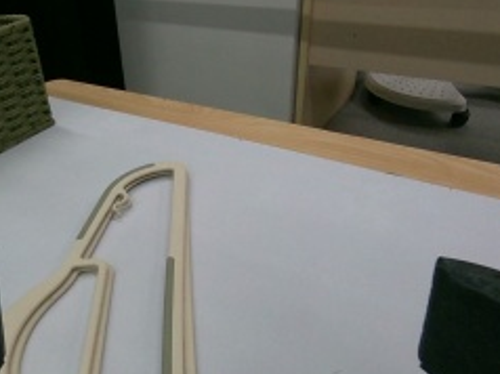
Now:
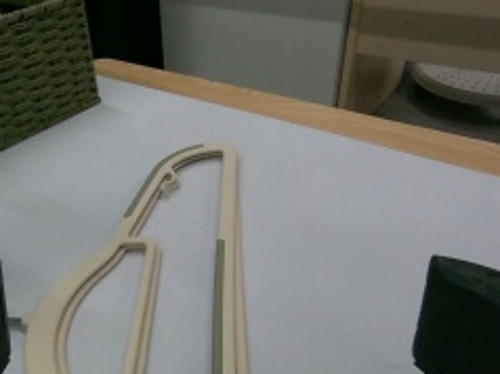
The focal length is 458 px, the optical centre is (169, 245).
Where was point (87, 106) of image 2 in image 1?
[40, 128]
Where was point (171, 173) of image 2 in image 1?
[122, 193]
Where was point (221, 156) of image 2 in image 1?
[172, 174]
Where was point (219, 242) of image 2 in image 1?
[169, 260]
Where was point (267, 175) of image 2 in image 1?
[216, 191]
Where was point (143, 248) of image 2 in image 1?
[96, 270]
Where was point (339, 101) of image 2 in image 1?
[295, 112]
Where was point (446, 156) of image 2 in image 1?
[385, 165]
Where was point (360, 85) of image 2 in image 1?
[314, 95]
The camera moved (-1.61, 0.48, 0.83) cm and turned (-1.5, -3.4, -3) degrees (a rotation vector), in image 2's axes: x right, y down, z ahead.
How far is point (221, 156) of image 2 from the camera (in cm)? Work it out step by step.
Match in image 1: (172, 174)
Lens distortion: small
Corrected for the turn = (172, 174) rotated by (1.5, 3.4, 3) degrees = (203, 162)
Shift in x = 203 - 221 = -18 px
Pixels from centre = 203 - 169 = 34 px
Depth = (focal length * move right - pixels from centre * move ahead) / shift = (458 * (-1.61) - 34 * 0.83) / (-18) = (-737.38 - 28.22) / (-18) = -765.6 / (-18) = 42.5 cm
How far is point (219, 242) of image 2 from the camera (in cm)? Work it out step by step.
Match in image 1: (169, 260)
Lens distortion: small
Corrected for the turn = (169, 260) rotated by (1.5, 3.4, 3) degrees = (196, 249)
Shift in x = 196 - 219 = -23 px
Pixels from centre = 196 - 169 = 27 px
Depth = (focal length * move right - pixels from centre * move ahead) / shift = (458 * (-1.61) - 27 * 0.83) / (-23) = (-737.38 - 22.41) / (-23) = -759.79 / (-23) = 33.0 cm
